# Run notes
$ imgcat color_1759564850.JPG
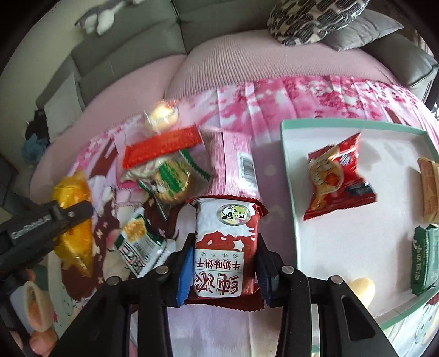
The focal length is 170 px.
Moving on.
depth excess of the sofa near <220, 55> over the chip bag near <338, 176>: 26.0 cm
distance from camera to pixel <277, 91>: 24.2 cm
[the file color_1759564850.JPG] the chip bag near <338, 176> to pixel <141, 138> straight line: 30.4 cm
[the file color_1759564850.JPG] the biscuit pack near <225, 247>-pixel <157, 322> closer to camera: pixel <157, 322>
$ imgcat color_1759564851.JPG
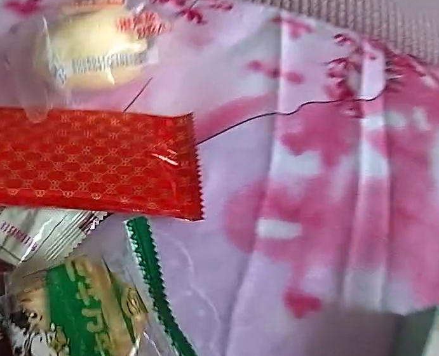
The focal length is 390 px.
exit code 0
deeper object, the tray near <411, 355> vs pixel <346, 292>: pixel <346, 292>
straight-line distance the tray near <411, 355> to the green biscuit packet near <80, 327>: 13.1 cm
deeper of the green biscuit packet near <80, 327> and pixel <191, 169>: pixel <191, 169>
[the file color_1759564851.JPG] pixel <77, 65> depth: 16.3 cm
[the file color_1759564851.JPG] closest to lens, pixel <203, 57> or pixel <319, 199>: pixel <319, 199>
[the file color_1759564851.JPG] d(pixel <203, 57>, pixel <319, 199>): 10.0 cm
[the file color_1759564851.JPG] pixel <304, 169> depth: 18.8 cm
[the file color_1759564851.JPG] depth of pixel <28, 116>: 16.3 cm
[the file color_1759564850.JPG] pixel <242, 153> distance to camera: 16.3 cm
